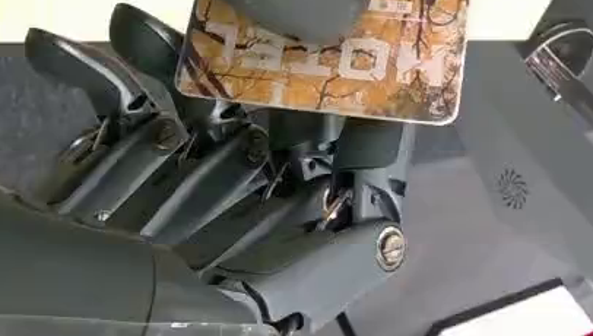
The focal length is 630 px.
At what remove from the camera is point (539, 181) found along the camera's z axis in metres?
1.297

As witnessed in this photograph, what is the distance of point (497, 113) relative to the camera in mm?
1374

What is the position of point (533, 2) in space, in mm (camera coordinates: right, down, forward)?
(207, -144, 523)

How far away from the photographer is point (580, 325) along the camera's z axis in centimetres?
367.2

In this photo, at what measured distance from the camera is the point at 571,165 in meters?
1.298

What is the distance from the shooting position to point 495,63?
1.475 meters

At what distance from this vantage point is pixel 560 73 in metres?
1.917

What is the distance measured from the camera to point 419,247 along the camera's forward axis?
2.686 metres

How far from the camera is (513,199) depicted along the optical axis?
138.5 cm

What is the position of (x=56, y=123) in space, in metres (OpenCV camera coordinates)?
(-0.503, -0.097, 1.374)

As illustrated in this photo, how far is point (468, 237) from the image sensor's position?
283.0 cm
